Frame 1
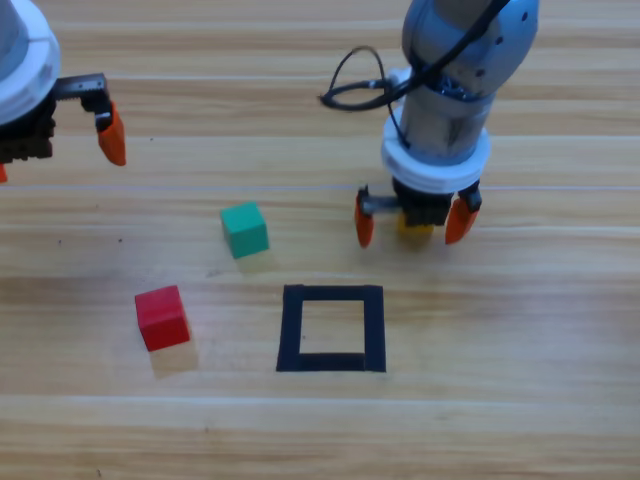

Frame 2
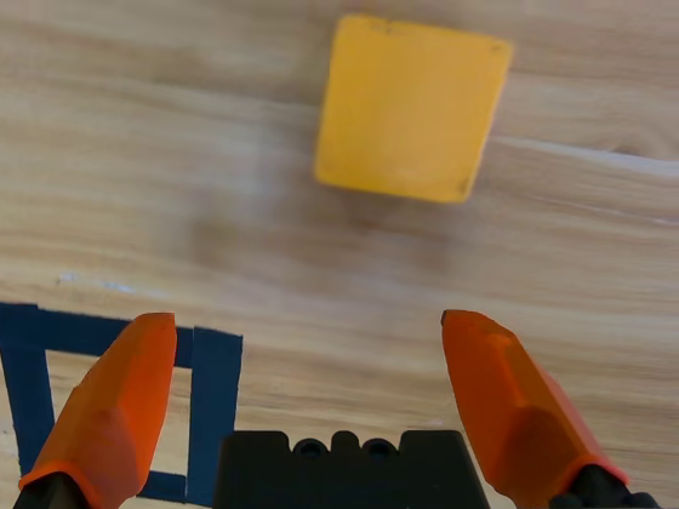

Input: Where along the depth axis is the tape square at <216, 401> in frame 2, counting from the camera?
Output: 0.205 metres
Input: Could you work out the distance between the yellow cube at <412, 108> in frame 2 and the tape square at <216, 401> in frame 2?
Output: 0.138 metres
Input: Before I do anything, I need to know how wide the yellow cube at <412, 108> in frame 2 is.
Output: 0.054 metres
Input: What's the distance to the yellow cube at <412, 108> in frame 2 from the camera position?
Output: 0.147 metres
